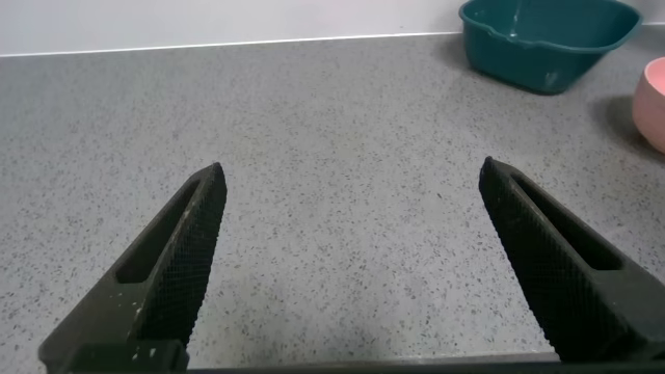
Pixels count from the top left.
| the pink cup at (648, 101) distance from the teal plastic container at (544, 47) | 12 centimeters |
